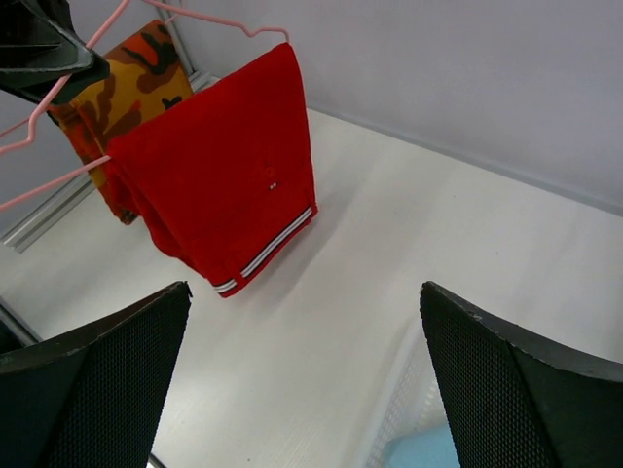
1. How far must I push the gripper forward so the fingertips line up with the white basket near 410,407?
7 centimeters
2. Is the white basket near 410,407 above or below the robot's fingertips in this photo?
Below
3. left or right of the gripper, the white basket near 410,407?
Right
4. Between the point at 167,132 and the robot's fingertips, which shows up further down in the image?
The robot's fingertips
